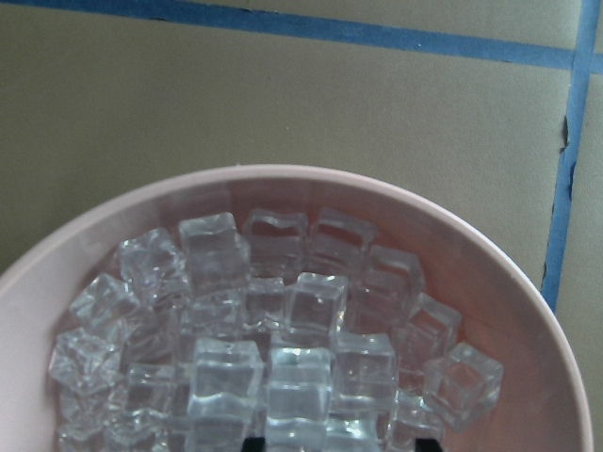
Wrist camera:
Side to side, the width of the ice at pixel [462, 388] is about 0.031 m.
